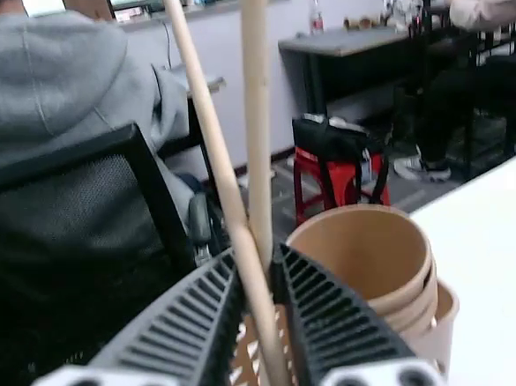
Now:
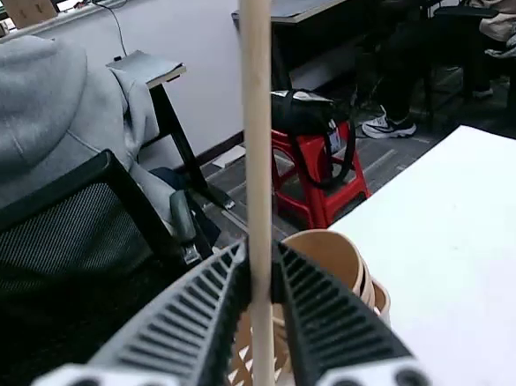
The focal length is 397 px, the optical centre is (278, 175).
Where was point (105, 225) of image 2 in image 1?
[118, 205]
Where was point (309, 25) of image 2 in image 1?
[353, 61]
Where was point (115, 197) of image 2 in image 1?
[132, 177]
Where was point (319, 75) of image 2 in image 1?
[357, 110]
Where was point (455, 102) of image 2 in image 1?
[496, 154]
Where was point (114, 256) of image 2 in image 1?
[121, 243]
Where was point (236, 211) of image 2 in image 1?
hidden
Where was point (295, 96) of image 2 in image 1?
[330, 123]
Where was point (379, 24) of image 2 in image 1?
[424, 66]
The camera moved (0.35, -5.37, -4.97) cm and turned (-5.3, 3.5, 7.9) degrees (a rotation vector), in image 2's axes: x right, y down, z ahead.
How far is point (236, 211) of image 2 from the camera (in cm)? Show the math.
Same point in image 1: hidden, so can't triangulate
Depth ≈ 192.2 cm
